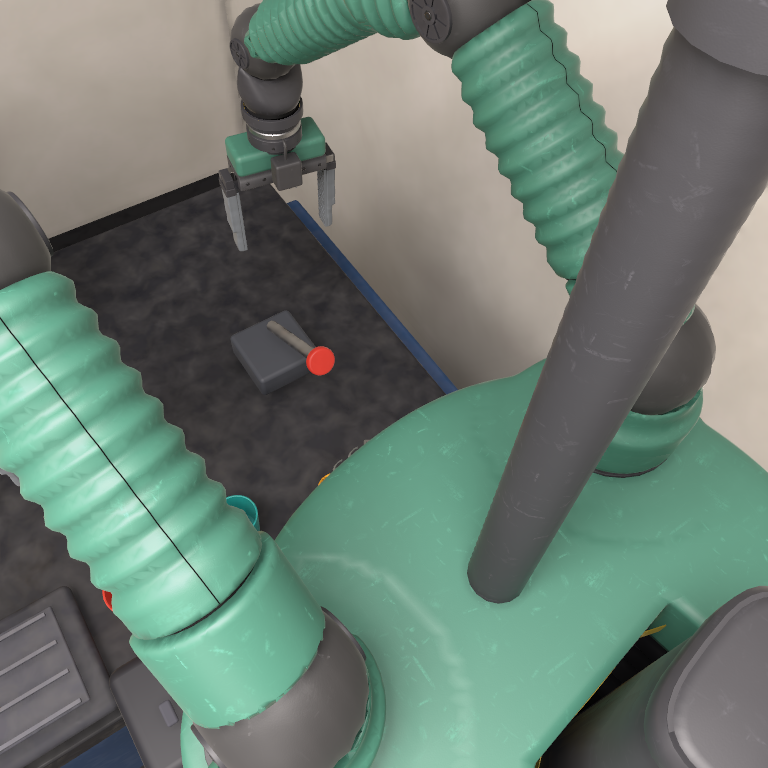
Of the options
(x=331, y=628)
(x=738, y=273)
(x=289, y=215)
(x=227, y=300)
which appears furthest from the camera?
(x=289, y=215)

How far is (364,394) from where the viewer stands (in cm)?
130.4

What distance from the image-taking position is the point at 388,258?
2.106 metres

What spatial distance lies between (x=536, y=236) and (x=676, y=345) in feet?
0.450

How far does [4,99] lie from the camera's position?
2.097 metres

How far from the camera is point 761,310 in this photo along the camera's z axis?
1.086 metres

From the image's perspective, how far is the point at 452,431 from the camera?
2.281ft

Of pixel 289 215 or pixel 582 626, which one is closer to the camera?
pixel 582 626

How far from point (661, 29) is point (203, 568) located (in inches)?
38.61

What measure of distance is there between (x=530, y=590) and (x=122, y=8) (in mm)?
2128

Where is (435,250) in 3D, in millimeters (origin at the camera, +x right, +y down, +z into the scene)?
(130, -336, 1848)

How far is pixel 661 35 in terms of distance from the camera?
1017mm

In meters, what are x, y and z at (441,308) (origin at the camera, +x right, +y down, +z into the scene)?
(0.154, -0.202, 1.967)

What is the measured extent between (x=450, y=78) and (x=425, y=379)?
2.042 ft

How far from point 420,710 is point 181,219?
1216mm

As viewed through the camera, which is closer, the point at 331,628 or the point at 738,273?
the point at 331,628

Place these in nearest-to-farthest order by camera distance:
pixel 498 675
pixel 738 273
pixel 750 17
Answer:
pixel 750 17 → pixel 498 675 → pixel 738 273

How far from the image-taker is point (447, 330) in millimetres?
1996

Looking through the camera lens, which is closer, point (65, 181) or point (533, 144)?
point (533, 144)

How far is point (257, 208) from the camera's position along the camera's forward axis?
155.0cm

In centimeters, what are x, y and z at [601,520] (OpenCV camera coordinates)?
(19.2, 12.1, 65.0)

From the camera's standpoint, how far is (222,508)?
1.362ft

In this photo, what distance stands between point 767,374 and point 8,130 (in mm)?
2121
